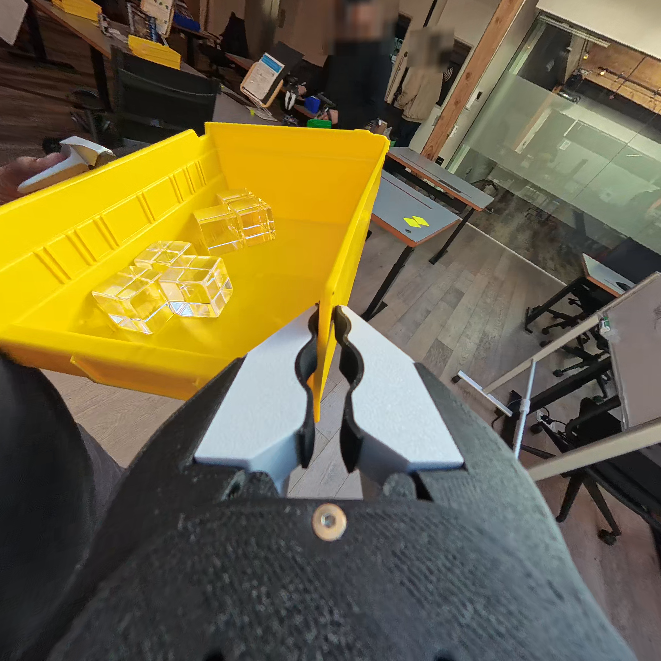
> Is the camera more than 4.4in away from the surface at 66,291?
Yes
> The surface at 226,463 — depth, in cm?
6.3
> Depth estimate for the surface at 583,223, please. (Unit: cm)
417.6
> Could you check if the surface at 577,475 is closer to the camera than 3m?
Yes
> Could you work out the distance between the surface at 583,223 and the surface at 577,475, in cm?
429.5
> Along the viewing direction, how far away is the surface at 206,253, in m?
0.307
